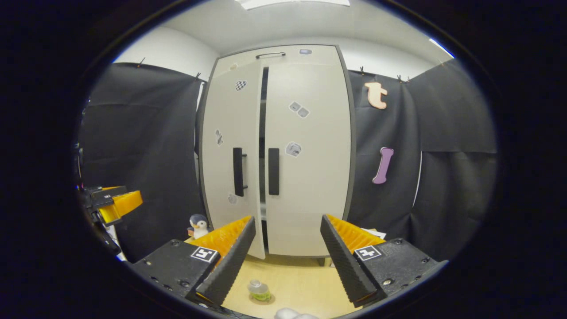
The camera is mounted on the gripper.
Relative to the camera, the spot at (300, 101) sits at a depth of 14.4 in.
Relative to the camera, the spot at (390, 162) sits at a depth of 31.7 in.
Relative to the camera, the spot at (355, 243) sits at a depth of 3.3 in.
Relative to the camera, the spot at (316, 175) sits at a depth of 15.1 in.
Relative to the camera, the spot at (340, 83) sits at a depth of 13.7 in.
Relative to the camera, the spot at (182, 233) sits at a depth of 33.3 in.
